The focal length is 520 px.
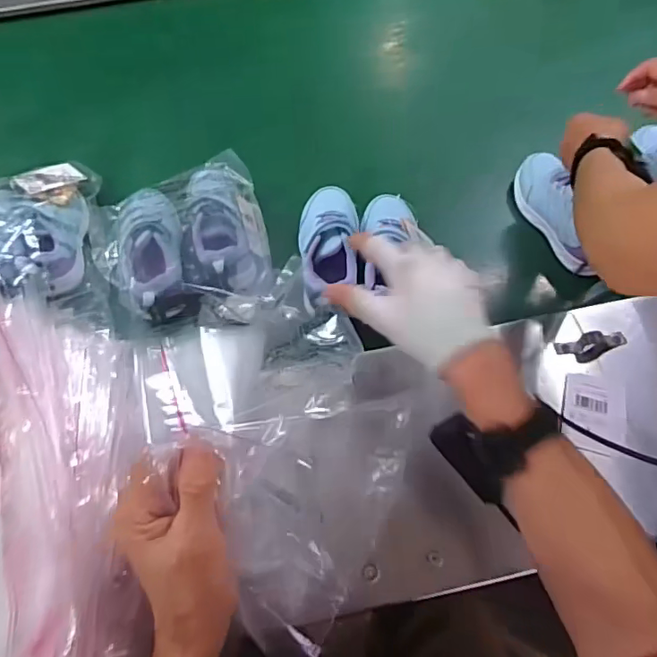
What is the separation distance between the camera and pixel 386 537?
48.5cm

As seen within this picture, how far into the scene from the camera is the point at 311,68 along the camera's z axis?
0.994 m

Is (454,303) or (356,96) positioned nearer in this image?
(454,303)

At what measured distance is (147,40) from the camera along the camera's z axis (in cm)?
90.7

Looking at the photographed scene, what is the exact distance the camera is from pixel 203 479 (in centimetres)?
29.5

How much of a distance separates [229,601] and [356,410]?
0.804ft

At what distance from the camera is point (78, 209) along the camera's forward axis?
64.2cm

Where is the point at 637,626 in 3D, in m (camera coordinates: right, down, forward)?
(0.191, 0.184, 0.333)

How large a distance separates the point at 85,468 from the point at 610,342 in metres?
0.523

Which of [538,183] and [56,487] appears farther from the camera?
[538,183]

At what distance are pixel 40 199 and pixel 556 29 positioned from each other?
34.99 inches

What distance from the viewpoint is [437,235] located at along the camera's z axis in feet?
3.526

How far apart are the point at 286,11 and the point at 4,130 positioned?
562mm

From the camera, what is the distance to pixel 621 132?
574mm

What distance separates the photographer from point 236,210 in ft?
2.001

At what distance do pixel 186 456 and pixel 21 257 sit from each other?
413 millimetres

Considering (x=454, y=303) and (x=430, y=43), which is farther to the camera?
(x=430, y=43)

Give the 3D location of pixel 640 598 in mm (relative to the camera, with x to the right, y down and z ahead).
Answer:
(193, 167, 333)

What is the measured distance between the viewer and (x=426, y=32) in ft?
3.250

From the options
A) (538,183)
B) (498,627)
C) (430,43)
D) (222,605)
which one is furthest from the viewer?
(430,43)

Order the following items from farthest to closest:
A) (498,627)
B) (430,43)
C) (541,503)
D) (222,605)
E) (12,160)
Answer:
(430,43), (12,160), (498,627), (541,503), (222,605)

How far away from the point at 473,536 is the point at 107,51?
97.2cm

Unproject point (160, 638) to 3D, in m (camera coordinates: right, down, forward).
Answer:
(-0.096, 0.177, 0.298)
